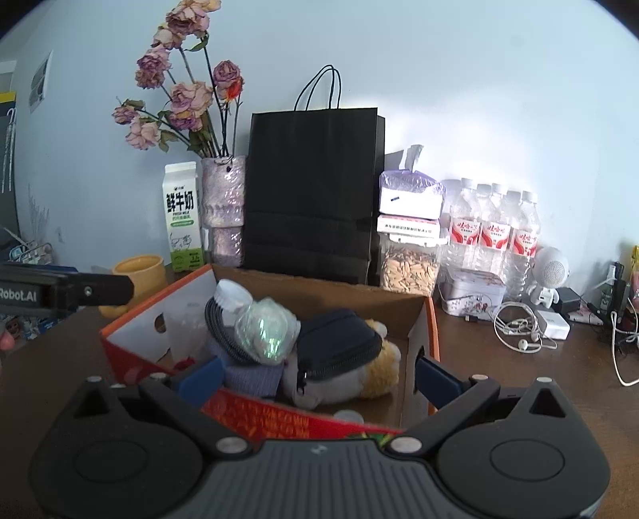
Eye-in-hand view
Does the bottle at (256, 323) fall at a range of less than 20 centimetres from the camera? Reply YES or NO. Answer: NO
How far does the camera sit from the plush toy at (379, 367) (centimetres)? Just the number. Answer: 27.0
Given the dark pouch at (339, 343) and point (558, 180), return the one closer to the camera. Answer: dark pouch at (339, 343)
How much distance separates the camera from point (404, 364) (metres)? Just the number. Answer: 0.344
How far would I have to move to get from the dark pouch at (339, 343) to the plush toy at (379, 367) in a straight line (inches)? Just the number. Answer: 2.5
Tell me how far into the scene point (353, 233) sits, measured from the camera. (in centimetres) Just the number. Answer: 50.5
